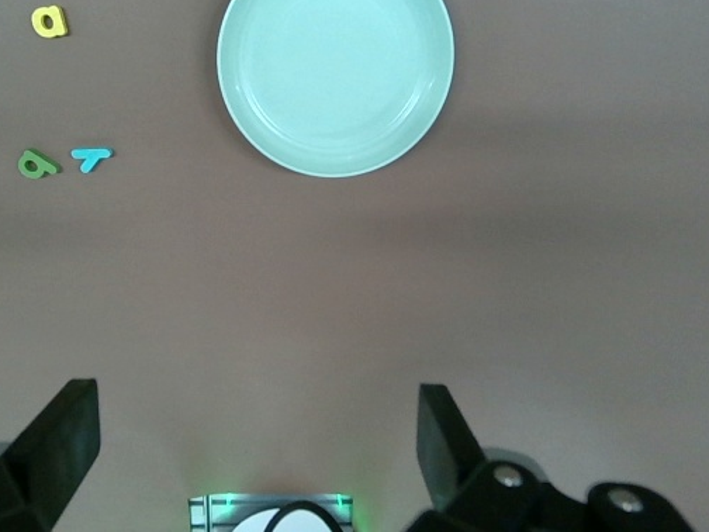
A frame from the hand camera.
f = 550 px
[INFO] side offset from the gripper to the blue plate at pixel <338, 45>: 0.05m right
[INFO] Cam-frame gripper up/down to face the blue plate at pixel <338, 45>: up
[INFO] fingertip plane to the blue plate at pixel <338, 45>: 0.33m
